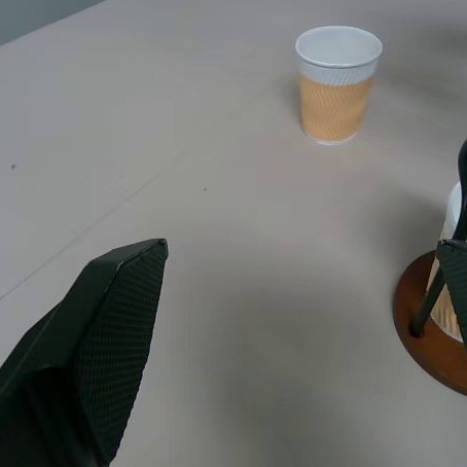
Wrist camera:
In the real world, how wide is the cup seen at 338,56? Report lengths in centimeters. I'd say 5.9 centimeters.
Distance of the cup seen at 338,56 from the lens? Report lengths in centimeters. Maybe 35.9 centimeters.
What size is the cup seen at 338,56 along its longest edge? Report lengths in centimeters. Maybe 10.3 centimeters.
